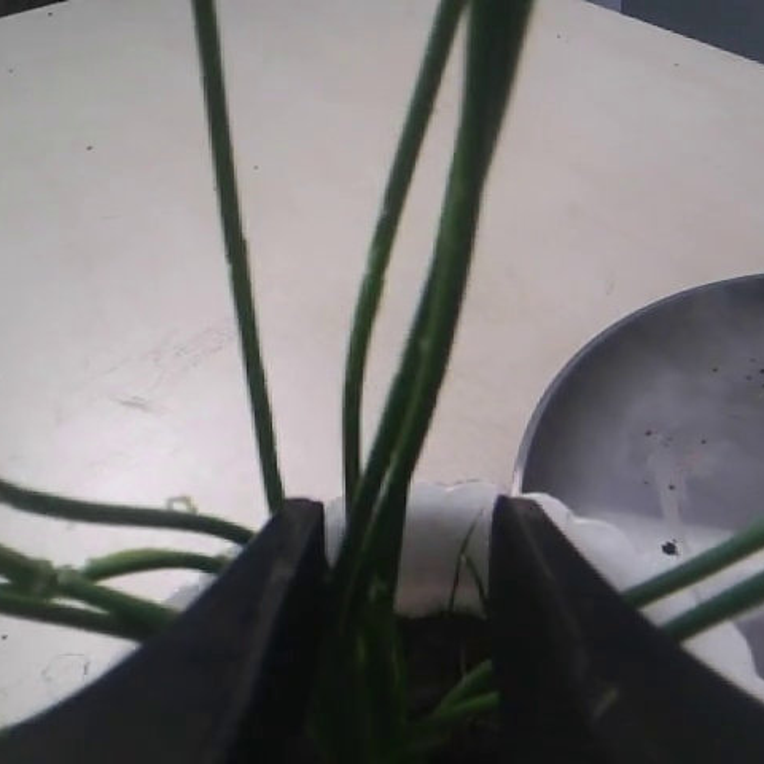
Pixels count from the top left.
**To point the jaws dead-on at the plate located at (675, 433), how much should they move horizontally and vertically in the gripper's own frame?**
right by 3.5 inches, then down by 1.8 inches

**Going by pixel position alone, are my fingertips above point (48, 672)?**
yes

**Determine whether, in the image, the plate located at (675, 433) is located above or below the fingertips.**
above

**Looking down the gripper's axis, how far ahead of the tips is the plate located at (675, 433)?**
5.2 inches

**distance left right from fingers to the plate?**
right by 3.5 inches

